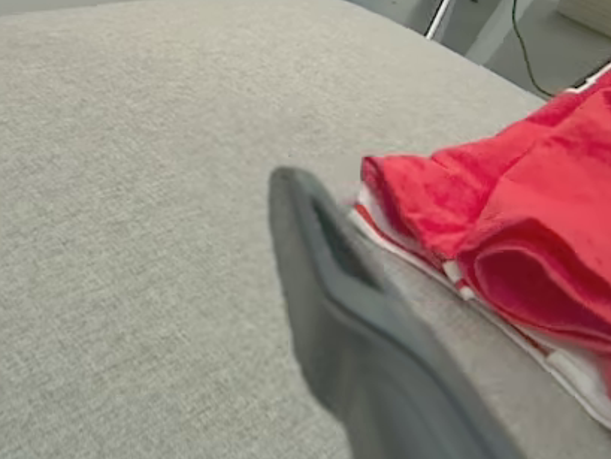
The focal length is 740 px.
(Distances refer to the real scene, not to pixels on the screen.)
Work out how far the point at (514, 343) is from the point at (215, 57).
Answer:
around 22.6 centimetres
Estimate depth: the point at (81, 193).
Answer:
around 27.5 centimetres
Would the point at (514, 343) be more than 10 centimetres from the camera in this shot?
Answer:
yes
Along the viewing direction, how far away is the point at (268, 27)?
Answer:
around 50.8 centimetres
